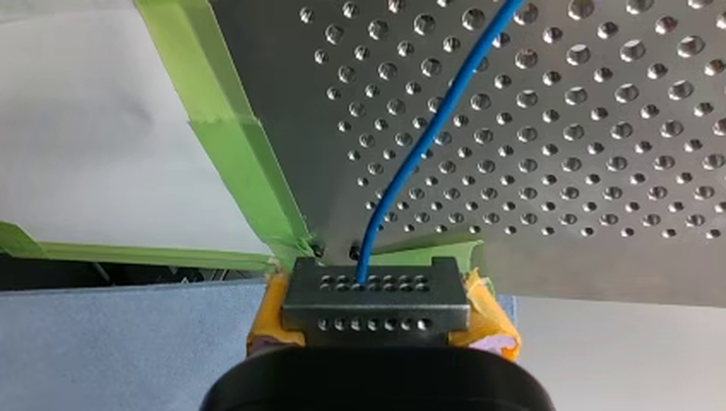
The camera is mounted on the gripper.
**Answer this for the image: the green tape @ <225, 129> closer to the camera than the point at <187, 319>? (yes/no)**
yes

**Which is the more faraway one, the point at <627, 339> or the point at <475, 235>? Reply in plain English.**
That would be the point at <627, 339>.

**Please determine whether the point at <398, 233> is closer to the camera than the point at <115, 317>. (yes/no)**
yes

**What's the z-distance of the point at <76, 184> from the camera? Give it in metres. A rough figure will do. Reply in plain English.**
0.38 m, roughly.

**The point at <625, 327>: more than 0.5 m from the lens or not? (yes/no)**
no

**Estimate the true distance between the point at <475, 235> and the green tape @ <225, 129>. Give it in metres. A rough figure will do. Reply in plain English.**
About 0.16 m, straight-line.

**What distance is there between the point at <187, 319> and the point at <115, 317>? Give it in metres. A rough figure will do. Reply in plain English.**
About 0.07 m.

